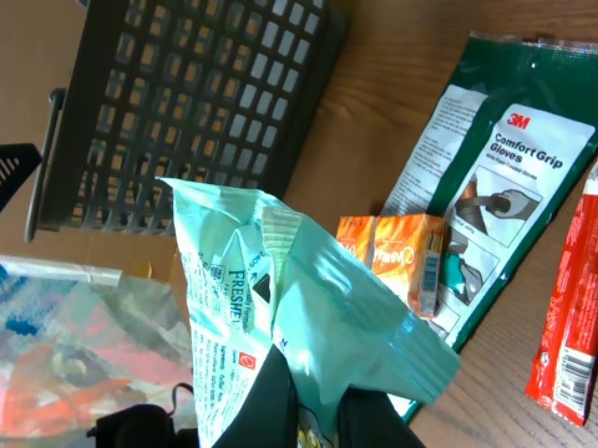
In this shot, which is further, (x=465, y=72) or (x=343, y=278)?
(x=465, y=72)

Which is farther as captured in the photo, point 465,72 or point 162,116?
point 162,116

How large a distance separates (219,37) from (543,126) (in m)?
0.329

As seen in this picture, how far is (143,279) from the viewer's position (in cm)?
99.9

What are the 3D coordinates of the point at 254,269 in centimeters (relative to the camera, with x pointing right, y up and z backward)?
(-1.2, -1.2, -10.9)

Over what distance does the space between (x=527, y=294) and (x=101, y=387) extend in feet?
3.536

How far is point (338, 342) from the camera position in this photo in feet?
0.256

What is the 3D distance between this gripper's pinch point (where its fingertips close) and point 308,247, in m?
0.029

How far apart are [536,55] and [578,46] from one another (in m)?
0.027

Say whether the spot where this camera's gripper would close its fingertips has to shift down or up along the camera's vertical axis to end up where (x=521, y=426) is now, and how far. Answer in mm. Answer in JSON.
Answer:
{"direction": "down", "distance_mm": 87}

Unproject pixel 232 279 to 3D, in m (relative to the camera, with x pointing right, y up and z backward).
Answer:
(-0.019, -0.016, -0.117)

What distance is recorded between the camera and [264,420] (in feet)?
0.193

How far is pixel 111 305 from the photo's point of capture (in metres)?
0.984

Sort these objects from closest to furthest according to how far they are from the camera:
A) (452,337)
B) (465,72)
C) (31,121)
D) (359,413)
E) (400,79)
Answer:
(359,413)
(452,337)
(465,72)
(400,79)
(31,121)

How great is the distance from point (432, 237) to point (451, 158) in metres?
0.067

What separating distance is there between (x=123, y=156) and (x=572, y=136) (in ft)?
1.339

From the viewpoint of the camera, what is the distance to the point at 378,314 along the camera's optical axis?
8.5 centimetres

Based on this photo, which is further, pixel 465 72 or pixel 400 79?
pixel 400 79

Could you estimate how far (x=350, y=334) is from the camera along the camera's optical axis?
8.0 centimetres

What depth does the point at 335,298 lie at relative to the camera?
0.281ft

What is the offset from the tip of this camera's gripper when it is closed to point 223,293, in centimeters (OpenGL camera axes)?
(-2.4, 1.4, -2.4)

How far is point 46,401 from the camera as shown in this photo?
985 mm

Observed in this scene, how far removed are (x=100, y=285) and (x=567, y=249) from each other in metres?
0.972

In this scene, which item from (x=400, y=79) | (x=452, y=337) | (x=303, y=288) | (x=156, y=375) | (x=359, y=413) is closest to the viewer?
(x=359, y=413)

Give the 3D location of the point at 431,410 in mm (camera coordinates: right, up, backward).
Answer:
(97, -136, -292)

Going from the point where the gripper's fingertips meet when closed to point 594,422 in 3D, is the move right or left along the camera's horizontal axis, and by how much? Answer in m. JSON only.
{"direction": "right", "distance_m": 0.153}

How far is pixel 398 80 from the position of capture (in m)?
0.400
